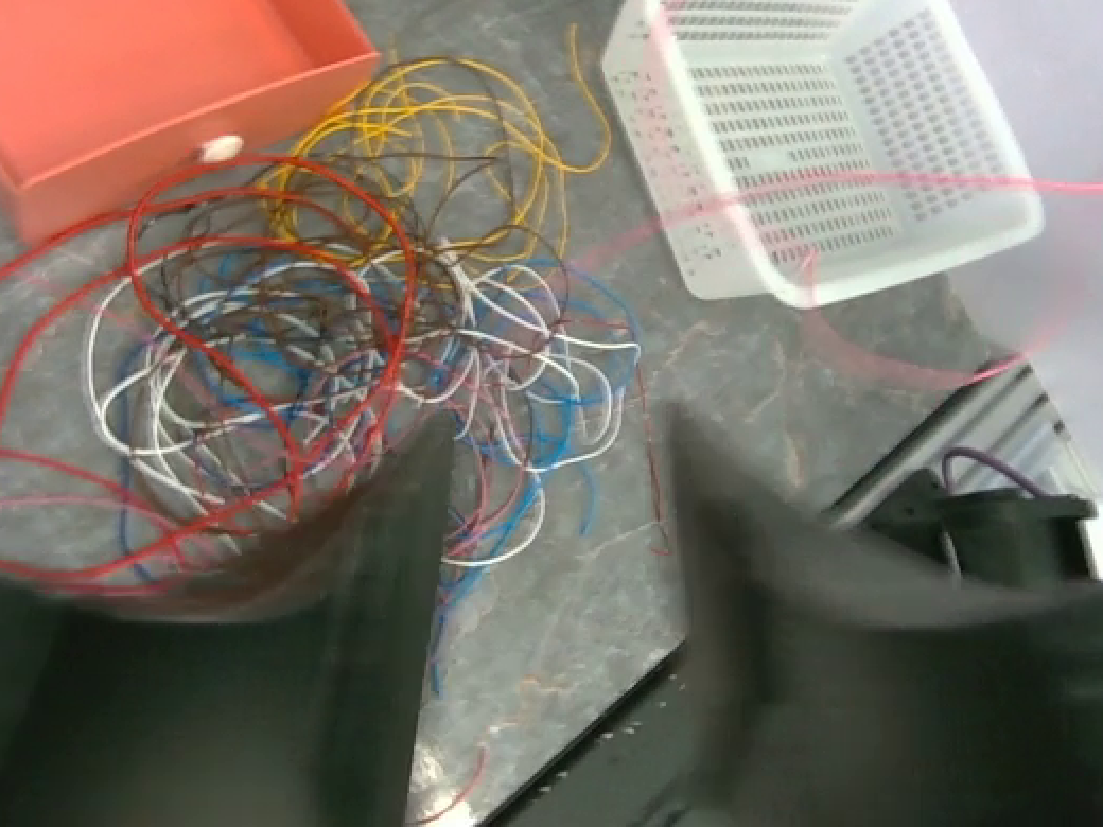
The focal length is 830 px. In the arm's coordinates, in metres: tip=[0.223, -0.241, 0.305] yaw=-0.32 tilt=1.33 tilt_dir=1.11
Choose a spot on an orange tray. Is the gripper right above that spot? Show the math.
Orange tray: pixel (102, 5)
Going straight down, the gripper lands at: (250, 581)
Error right in the picture ≈ -0.118 m
Error up in the picture ≈ 0.279 m
Picture right, in the arm's axes = (cos(yaw), sin(yaw)) = (cos(-0.32), sin(-0.32)) = (0.949, -0.315)
Picture up, in the arm's axes = (-sin(yaw), cos(yaw)) = (0.315, 0.949)
Move = error right × picture right + error up × picture up = -0.118 × (0.949, -0.315) + 0.279 × (0.315, 0.949) = (-0.024, 0.302) m
Target = tip + move = (0.223, -0.241) + (-0.024, 0.302) = (0.199, 0.061) m
Distance to move = √((-0.024)² + 0.302²) = 0.303 m
Lined up (within 0.02 m)? 0.303 ≥ 0.02, so no
